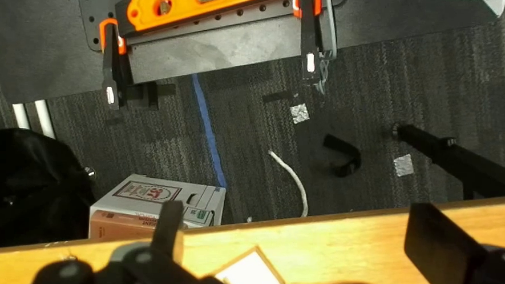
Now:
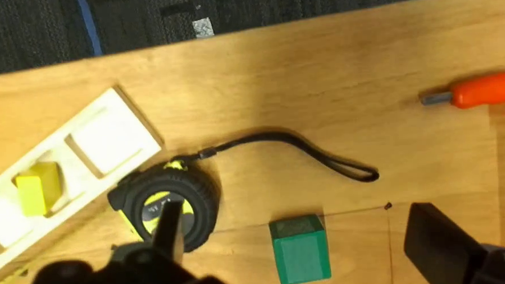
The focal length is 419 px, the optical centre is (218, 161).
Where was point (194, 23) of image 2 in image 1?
[292, 107]
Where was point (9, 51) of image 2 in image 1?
[138, 129]
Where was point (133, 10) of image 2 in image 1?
[240, 97]
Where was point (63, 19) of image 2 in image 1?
[182, 104]
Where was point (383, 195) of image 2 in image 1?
out of view
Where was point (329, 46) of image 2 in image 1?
[402, 233]
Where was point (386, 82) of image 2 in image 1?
hidden
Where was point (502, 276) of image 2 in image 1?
on the gripper
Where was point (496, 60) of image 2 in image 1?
out of view
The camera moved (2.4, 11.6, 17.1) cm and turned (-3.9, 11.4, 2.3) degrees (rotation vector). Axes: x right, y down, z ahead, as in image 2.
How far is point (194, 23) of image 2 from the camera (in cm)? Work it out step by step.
Same point in image 1: (292, 107)
Lens distortion: small
With the camera's turn undone = (292, 107) rotated by (3.9, -11.4, -2.3) degrees = (205, 77)
Parallax in y = 77 - 23 = 54 px
Pixels from centre = 77 - 161 = -84 px
Depth = (focal length × move down - pixels from centre × move ahead) / parallax = (419 × 11.6 - (-84) × 17.1) / 54 = (4860.4 - (-1436.4)) / 54 = 6296.8 / 54 = 116.6 cm
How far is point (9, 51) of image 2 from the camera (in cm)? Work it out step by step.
Same point in image 1: (138, 129)
Lens distortion: small
With the camera's turn undone = (138, 129) rotated by (3.9, -11.4, -2.3) degrees = (44, 102)
Parallax in y = 102 - 51 = 51 px
Pixels from centre = 102 - 161 = -59 px
Depth = (focal length × move down - pixels from centre × move ahead) / parallax = (419 × 11.6 - (-59) × 17.1) / 51 = (4860.4 - (-1008.9)) / 51 = 5869.3 / 51 = 115.1 cm
